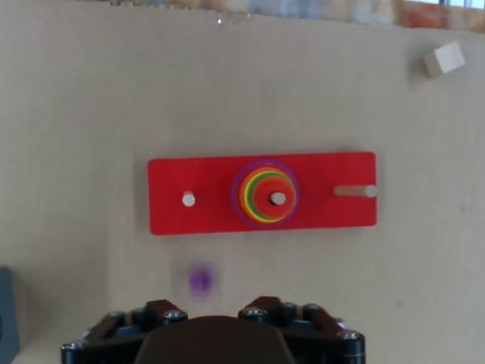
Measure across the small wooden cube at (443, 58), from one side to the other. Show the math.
True size ≈ 1.9 cm
Edges: (438, 48), (449, 71)
Size in pixels = √((449 − 438)² + (71 − 48)²) = 25 px
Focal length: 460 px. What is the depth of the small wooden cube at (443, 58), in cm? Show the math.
Depth = focal length × true size / size in pixels = 460 × 1.9 / 25 = 35.0 cm
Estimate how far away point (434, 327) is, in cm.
38.2
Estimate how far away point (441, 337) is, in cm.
38.3
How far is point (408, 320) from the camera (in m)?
0.380
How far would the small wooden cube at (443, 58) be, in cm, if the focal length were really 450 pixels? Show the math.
Depth = focal length × true size / size in pixels = 450 × 1.9 / 25 = 34.2 cm
